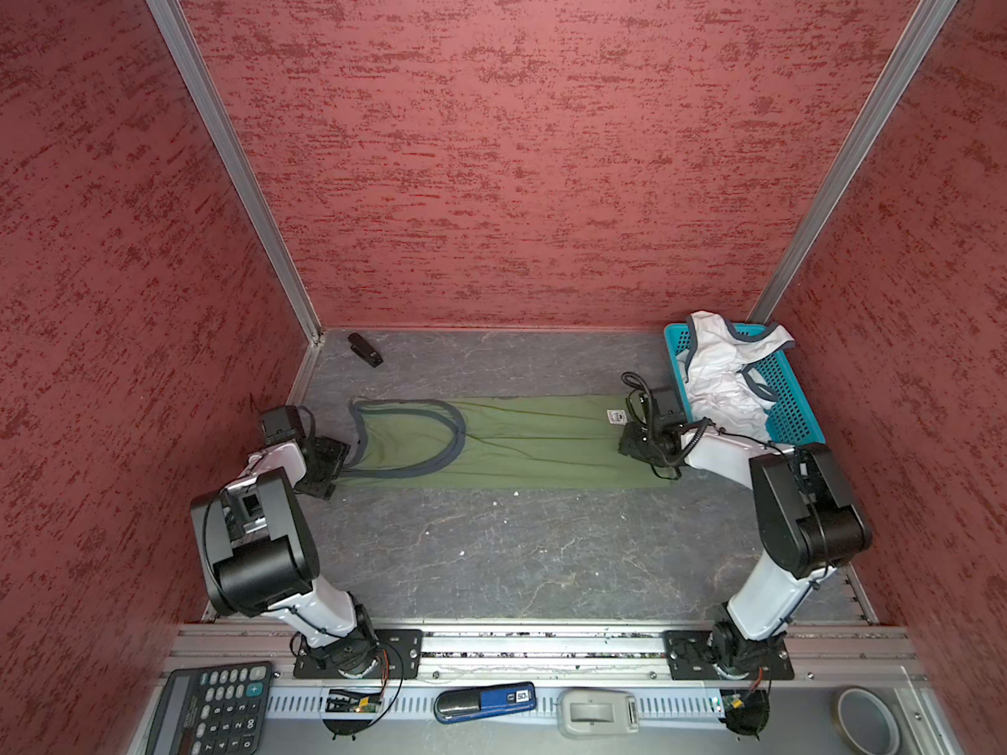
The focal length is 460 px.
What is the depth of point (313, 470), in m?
0.788
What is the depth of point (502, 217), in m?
1.001
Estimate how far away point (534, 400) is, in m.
1.103
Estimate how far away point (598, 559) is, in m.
0.859
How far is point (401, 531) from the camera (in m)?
0.891
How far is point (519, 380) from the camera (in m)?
1.136
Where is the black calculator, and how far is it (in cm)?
(201, 705), 68.6 cm
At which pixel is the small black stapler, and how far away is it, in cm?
(358, 343), 117.1 cm
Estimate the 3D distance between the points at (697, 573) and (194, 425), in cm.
94.7
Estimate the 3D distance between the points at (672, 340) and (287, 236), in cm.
93.5
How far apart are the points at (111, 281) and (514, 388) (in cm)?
76.1
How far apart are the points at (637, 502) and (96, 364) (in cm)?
92.1
